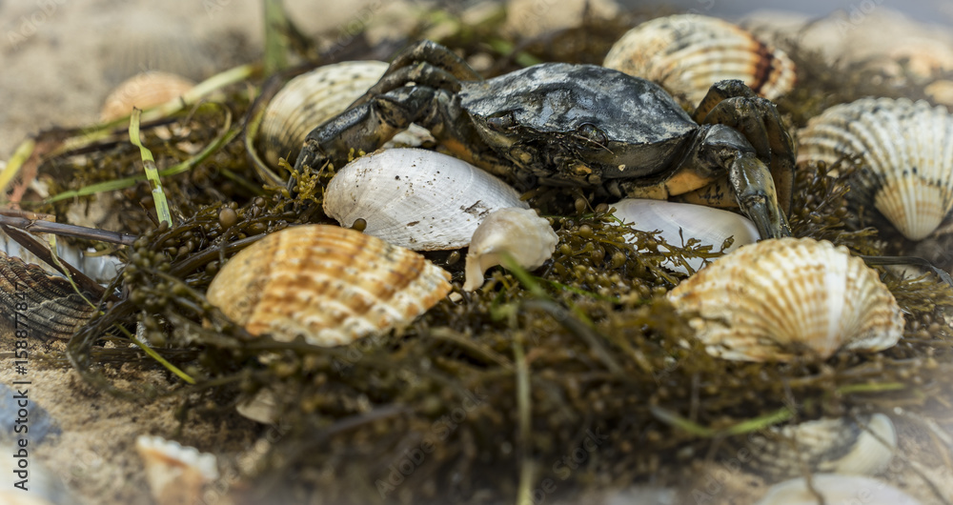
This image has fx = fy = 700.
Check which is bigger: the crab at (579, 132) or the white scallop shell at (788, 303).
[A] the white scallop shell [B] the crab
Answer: B
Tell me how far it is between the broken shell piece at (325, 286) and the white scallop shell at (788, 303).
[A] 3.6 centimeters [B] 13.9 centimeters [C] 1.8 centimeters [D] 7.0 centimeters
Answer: D
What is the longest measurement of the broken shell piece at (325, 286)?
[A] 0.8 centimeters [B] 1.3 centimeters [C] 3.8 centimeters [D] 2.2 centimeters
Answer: C
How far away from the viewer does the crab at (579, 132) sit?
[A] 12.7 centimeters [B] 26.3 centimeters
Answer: A
